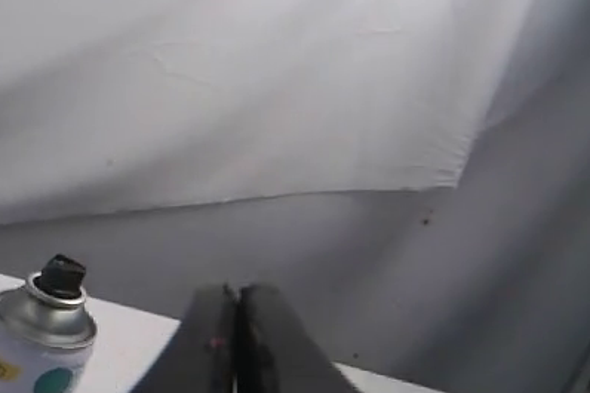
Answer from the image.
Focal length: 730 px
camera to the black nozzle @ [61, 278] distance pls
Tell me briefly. The black nozzle @ [61, 278] has a depth from the camera of 36.7 cm.
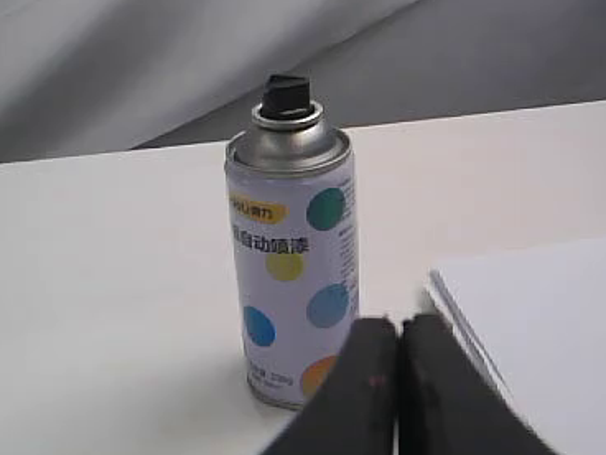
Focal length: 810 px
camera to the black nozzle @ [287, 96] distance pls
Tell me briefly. The black nozzle @ [287, 96] has a depth from the camera of 35.2 cm.
